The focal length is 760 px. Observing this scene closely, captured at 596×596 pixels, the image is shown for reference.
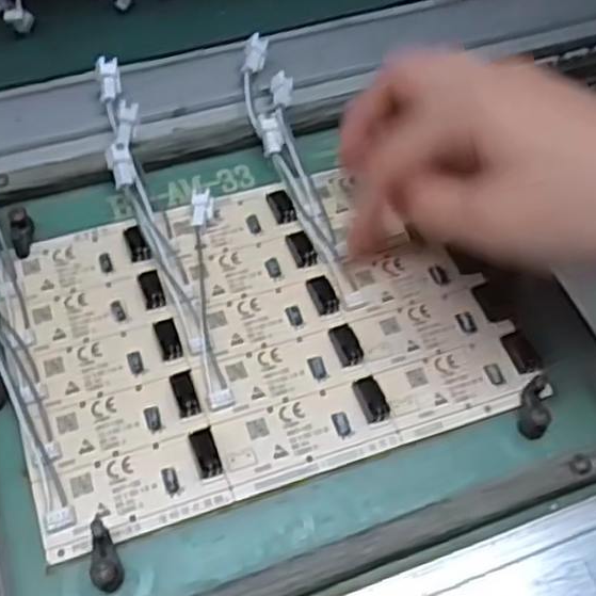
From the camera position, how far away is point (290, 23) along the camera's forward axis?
0.405m

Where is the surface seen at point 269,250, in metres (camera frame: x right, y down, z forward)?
(-0.012, -0.020, 0.324)

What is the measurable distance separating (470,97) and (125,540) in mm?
189

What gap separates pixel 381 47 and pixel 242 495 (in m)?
0.242

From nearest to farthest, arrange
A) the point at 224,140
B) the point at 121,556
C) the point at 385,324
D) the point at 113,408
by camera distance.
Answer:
1. the point at 121,556
2. the point at 113,408
3. the point at 385,324
4. the point at 224,140

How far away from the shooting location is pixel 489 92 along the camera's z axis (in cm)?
25.7

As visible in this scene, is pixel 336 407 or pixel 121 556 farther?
pixel 336 407

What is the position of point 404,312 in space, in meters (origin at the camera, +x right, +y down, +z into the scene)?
(0.043, 0.006, 0.314)

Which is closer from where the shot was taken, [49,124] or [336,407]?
[336,407]

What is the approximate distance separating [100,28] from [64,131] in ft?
0.258

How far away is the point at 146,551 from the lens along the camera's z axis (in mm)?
259

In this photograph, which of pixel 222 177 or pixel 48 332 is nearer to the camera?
pixel 48 332

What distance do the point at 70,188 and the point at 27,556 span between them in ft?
0.504

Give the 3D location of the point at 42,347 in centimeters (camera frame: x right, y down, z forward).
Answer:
(-9.9, 1.9, 29.1)

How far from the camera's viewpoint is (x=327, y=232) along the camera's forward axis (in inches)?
12.90

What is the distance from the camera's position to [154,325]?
298mm

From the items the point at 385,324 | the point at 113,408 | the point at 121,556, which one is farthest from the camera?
the point at 385,324

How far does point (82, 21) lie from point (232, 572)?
0.283 meters

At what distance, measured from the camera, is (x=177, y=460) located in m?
0.273

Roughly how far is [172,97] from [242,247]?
0.089 m

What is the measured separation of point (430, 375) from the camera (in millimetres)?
301

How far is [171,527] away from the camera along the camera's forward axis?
0.263 meters

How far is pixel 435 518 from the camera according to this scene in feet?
0.862
